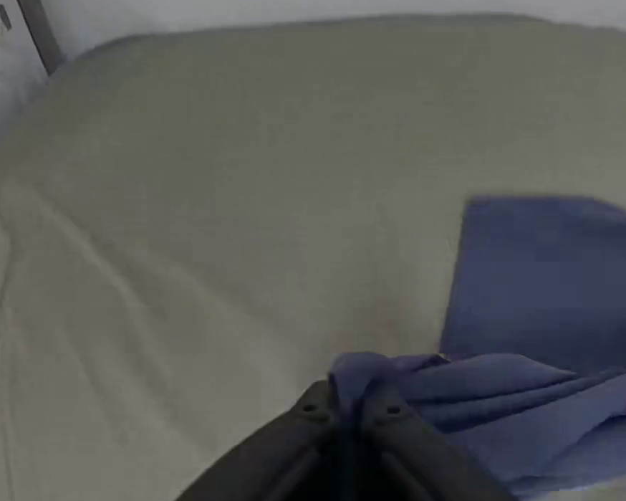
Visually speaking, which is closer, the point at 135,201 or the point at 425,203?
the point at 425,203

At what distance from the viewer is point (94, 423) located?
26.6cm

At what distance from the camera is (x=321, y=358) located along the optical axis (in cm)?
27.9

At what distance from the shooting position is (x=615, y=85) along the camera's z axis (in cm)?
47.9

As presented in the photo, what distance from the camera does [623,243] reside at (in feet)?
0.931

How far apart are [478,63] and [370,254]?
43.0cm

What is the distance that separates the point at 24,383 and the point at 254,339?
220mm

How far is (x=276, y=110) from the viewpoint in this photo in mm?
517

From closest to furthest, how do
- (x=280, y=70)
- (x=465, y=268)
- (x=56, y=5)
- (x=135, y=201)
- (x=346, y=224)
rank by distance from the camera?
(x=465, y=268) < (x=346, y=224) < (x=135, y=201) < (x=280, y=70) < (x=56, y=5)

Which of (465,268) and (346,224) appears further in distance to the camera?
(346,224)

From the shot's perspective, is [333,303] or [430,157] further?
[430,157]

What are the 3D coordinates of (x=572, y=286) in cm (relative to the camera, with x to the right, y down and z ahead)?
(19.8, 3.1, 27.0)

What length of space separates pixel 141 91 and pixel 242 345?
55.0 centimetres

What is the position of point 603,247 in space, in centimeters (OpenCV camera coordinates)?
(24.5, 0.2, 28.7)

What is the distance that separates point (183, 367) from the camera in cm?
28.9

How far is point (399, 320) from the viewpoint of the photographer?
288mm

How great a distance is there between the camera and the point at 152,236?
386 millimetres

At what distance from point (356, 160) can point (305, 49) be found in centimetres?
36.5

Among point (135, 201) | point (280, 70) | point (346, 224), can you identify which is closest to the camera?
point (346, 224)

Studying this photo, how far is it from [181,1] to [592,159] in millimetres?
977

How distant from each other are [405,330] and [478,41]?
0.600 m

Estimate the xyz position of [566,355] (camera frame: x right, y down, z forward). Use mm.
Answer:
(174, 77, 242)

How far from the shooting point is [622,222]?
29.8 centimetres
